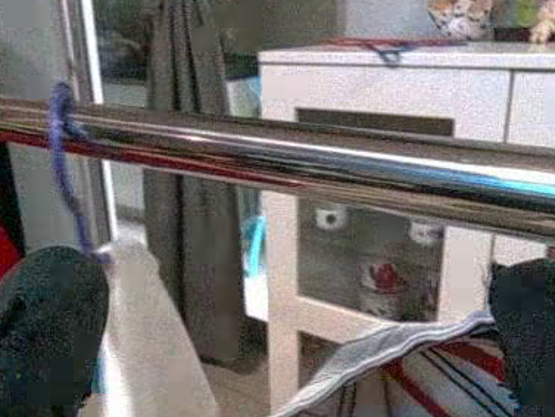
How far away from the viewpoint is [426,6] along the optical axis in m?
1.04

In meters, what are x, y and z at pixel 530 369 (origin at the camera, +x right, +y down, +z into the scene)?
(0.038, 0.024, 0.087)

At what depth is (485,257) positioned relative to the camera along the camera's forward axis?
0.74 metres

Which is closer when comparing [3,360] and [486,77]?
[3,360]

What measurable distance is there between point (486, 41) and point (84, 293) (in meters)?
0.95

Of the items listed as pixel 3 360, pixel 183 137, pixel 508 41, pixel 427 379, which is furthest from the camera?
pixel 508 41

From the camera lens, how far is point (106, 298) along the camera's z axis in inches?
3.86

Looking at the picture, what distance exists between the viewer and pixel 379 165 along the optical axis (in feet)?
0.49

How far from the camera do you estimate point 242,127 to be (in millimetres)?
178

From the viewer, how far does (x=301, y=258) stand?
920 mm

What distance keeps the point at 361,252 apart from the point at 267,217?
16.6 cm

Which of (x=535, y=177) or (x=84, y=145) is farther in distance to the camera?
(x=84, y=145)

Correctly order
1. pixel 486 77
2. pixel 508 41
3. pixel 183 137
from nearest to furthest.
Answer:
pixel 183 137
pixel 486 77
pixel 508 41

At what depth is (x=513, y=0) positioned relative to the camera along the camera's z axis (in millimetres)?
922

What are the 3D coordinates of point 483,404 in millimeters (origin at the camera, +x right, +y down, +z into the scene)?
(78, 74, 222)

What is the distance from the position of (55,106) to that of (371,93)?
0.61m

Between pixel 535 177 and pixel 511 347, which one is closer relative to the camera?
pixel 511 347

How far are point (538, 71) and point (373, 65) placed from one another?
0.20 metres

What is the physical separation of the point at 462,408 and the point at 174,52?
3.789 ft

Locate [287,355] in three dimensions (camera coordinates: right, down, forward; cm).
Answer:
(1.6, 24.4, 96.6)

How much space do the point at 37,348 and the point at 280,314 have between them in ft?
2.94

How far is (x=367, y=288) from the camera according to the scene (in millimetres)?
976

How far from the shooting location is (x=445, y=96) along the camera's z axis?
2.384 ft
